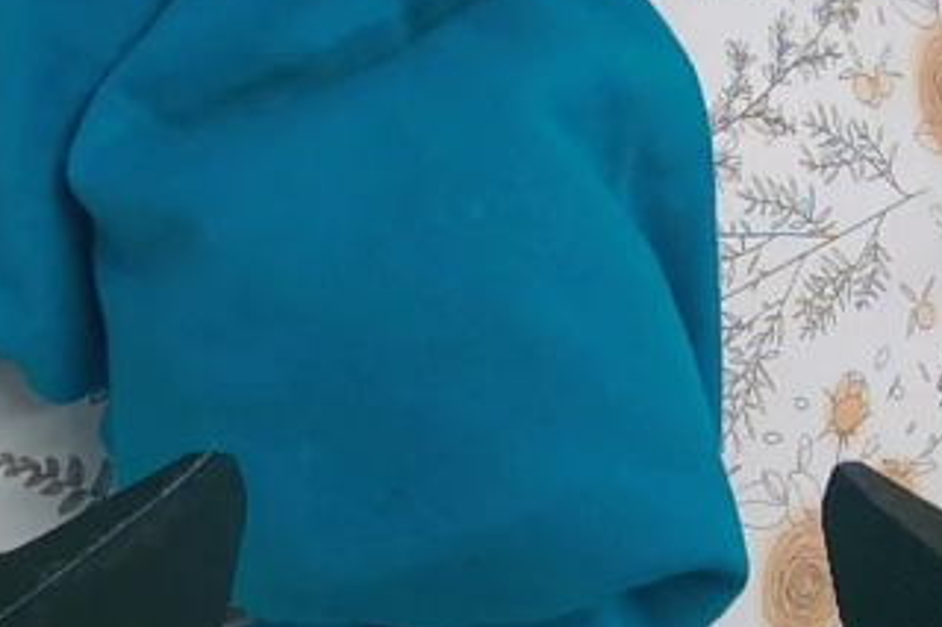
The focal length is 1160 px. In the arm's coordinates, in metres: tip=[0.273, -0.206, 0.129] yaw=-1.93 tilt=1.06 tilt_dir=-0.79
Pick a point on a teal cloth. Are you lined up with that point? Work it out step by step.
Teal cloth: pixel (186, 63)
Going straight down, the gripper lands at: (368, 466)
Gap right in the image ≈ -0.021 m
Gap up in the image ≈ 0.067 m
Image right, in the arm's axes = (cos(yaw), sin(yaw)) = (cos(-1.93), sin(-1.93)) = (-0.352, -0.936)
Image up, in the arm's axes = (-sin(yaw), cos(yaw)) = (0.936, -0.352)
Move = gap right · image right + gap up · image up = -0.021 · (-0.352, -0.936) + 0.067 · (0.936, -0.352) = (0.070, -0.004) m
Goal = tip + move = (0.273, -0.206) + (0.070, -0.004) = (0.343, -0.210) m
Length of the move = √(0.070² + (-0.004)²) = 0.070 m
Lined up (within 0.02 m)? 0.070 ≥ 0.02, so no
